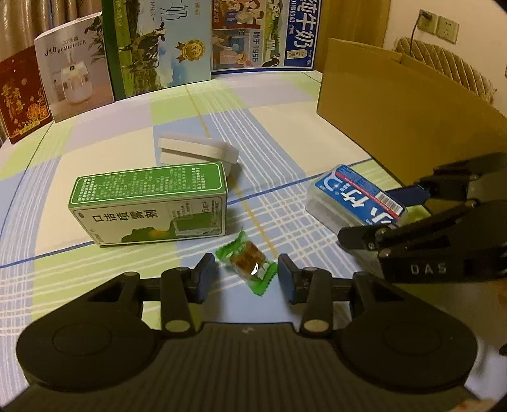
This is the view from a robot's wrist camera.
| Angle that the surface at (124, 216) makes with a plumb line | 2° |
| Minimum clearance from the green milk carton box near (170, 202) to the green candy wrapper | 14 millimeters |
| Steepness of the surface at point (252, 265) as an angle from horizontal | 38° |
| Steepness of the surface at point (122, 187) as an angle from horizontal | 7° |
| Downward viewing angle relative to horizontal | 48° |
